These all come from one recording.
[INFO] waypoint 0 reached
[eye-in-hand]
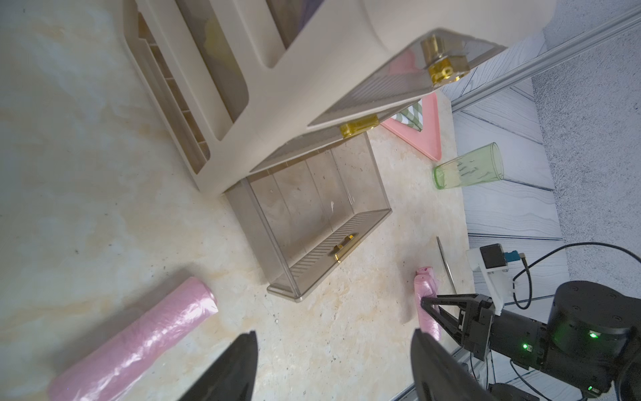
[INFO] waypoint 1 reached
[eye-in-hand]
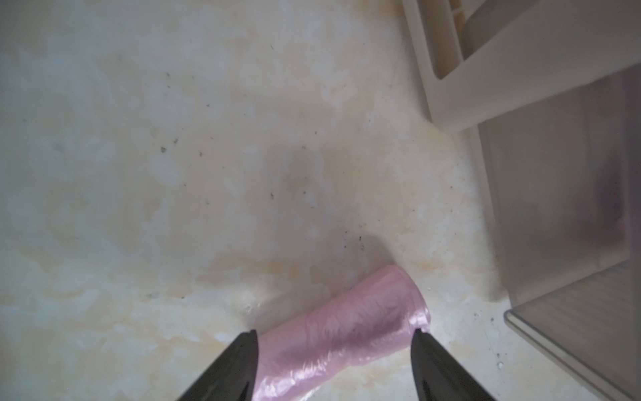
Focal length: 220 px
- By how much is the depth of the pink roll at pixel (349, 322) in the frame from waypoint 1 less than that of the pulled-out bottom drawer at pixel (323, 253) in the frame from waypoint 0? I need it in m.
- 0.161 meters.
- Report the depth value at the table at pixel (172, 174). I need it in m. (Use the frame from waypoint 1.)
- About 0.118 meters.
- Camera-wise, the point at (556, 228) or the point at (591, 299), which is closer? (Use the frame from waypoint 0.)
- The point at (591, 299).
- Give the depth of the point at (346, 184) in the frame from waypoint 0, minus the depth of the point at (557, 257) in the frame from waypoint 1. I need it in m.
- 0.214 meters.
